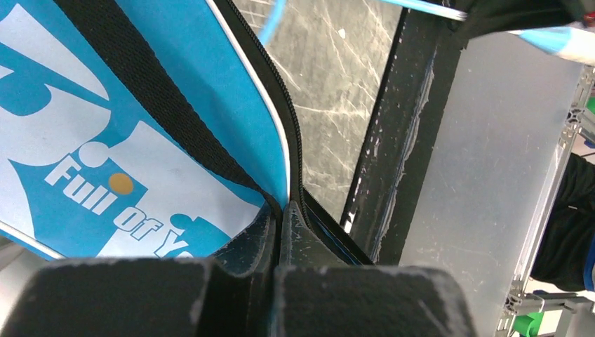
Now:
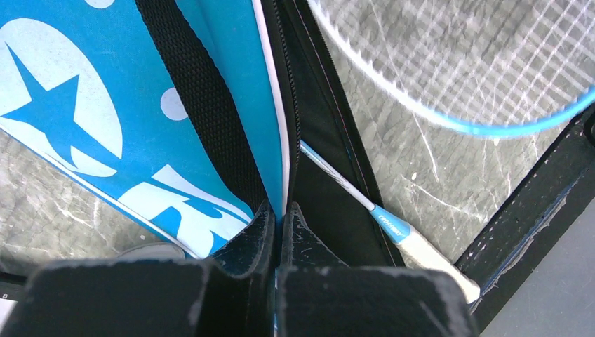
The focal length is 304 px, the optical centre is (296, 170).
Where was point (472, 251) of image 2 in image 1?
[368, 149]
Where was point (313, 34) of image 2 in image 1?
out of view
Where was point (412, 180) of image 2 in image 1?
hidden
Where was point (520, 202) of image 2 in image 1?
[393, 87]
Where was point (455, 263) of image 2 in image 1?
[357, 166]
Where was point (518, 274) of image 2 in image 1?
[421, 156]
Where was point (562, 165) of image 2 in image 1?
[416, 40]
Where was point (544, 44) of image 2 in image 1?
out of view
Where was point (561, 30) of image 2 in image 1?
out of view
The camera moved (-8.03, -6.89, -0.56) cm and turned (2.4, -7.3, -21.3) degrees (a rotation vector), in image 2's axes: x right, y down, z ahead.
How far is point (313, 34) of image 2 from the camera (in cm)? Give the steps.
In image 1: out of view, so can't triangulate
Depth by eye ≈ 24.4 cm
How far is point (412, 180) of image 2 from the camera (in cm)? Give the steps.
In image 1: hidden, so can't triangulate
Depth by eye ≈ 31.5 cm
